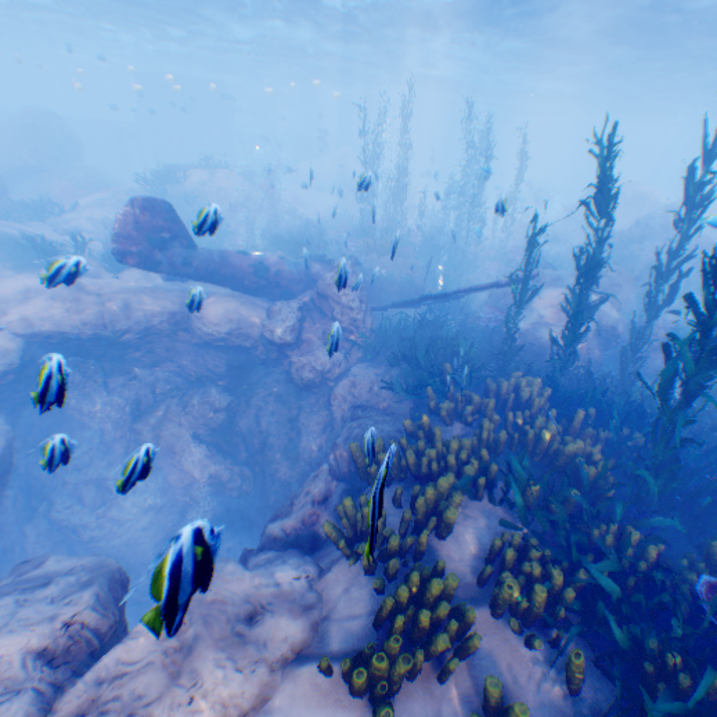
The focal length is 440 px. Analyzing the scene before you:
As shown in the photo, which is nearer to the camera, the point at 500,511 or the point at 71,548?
the point at 500,511

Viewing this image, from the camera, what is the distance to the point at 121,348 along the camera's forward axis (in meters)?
13.3

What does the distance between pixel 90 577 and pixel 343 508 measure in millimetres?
3165

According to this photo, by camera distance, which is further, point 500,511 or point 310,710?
point 500,511

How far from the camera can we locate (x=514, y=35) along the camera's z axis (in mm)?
26523

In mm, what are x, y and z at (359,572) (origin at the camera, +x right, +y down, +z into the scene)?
(21, 2525, 5220)

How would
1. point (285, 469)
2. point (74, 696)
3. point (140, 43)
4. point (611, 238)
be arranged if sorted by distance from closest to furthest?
1. point (74, 696)
2. point (285, 469)
3. point (611, 238)
4. point (140, 43)

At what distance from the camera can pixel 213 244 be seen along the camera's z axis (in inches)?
897

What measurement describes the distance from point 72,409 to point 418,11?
26.4 meters

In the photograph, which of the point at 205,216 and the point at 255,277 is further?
the point at 255,277

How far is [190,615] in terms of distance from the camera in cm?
453

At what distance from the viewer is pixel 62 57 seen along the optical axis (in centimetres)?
5784

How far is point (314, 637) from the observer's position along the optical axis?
4.61m

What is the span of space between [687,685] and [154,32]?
4939 centimetres

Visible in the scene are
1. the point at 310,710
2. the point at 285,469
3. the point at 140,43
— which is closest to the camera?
the point at 310,710

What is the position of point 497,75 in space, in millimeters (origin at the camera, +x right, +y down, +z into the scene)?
(12131, -24501, 37852)

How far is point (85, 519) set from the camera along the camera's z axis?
41.5ft

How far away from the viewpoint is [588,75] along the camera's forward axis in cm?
3391

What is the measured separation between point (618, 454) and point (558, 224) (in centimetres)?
3115

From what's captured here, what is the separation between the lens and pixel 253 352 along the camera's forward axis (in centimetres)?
1301

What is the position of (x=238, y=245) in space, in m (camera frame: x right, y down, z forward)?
(-5.81, -5.52, 22.10)

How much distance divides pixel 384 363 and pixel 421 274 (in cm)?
872

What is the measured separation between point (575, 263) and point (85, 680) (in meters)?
9.28
